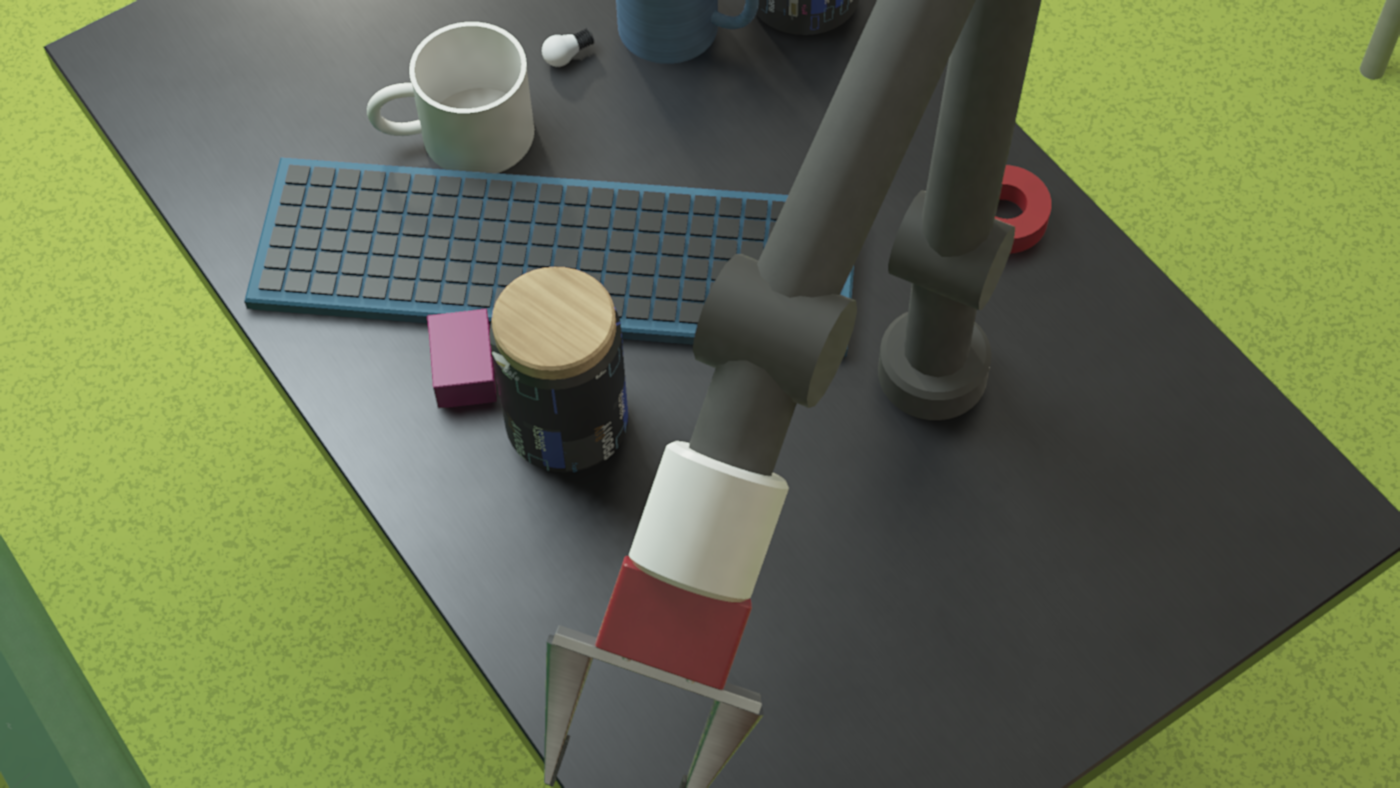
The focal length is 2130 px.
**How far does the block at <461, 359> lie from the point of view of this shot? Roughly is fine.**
1.5 meters

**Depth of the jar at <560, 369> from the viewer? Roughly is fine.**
1.4 meters

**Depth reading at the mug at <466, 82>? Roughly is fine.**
1.6 meters

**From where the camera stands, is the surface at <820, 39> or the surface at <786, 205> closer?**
the surface at <786, 205>

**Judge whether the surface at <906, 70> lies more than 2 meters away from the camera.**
nope

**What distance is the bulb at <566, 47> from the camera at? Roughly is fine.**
1.6 meters

